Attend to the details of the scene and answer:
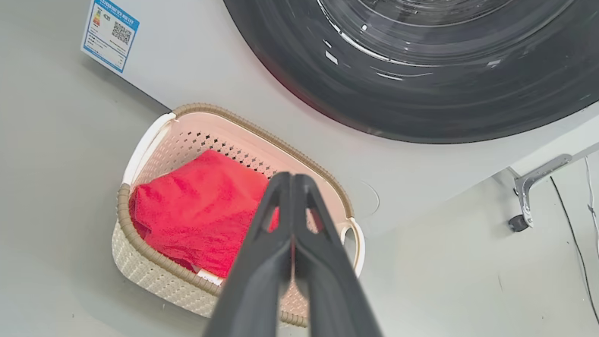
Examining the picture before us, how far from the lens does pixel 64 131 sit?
0.470m

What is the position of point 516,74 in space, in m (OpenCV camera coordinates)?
(0.219, -0.093, 0.364)

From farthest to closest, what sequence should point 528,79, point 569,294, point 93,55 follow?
point 569,294 → point 93,55 → point 528,79

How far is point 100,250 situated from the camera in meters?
0.433

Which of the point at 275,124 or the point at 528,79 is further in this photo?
the point at 275,124

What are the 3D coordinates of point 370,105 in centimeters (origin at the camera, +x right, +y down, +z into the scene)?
(8.0, -7.0, 41.6)

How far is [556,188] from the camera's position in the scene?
151.5 centimetres

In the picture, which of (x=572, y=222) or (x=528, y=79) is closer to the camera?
(x=528, y=79)

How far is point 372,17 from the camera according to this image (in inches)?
16.19

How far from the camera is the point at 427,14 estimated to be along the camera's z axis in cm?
39.9

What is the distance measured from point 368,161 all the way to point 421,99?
14.6cm

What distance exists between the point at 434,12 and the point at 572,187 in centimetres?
167.6

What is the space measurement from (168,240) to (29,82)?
304 mm

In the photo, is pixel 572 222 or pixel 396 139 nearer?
pixel 396 139

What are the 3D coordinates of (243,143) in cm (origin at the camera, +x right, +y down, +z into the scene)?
(-7.4, -3.1, 48.8)

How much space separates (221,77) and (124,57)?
0.143m

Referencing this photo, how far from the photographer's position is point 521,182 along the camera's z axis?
114.9cm

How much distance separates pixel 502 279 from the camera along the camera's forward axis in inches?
36.54

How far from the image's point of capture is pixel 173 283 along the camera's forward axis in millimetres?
350

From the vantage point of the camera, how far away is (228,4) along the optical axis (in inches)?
14.81

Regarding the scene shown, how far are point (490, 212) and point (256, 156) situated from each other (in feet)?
2.704

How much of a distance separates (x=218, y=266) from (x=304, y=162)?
0.171m

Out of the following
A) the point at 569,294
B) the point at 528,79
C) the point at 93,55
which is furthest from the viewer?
the point at 569,294
